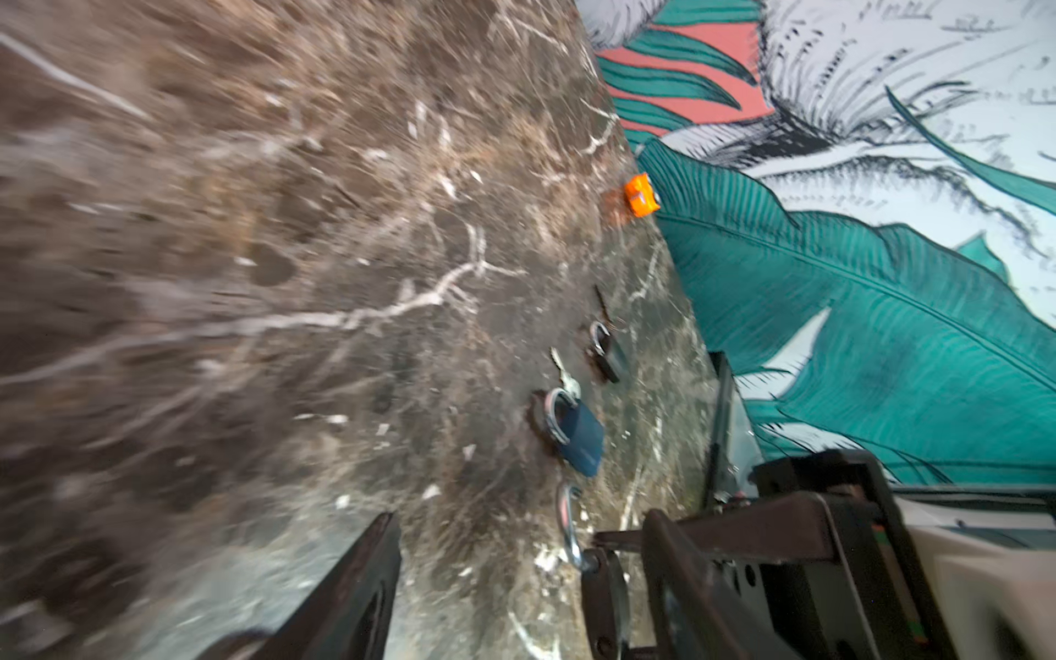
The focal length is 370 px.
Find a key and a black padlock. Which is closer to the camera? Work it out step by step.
Key: pixel (570, 383), depth ≈ 27.5 cm
Black padlock: pixel (606, 351), depth ≈ 31.1 cm
Depths: 27.5 < 31.1
Closer to the camera: key
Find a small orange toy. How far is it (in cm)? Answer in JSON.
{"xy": [639, 193], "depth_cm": 44.7}
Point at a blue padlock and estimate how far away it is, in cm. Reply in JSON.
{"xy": [573, 427], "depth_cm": 24.8}
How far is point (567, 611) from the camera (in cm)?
22.0
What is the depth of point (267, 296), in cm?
13.9
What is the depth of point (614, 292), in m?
0.373
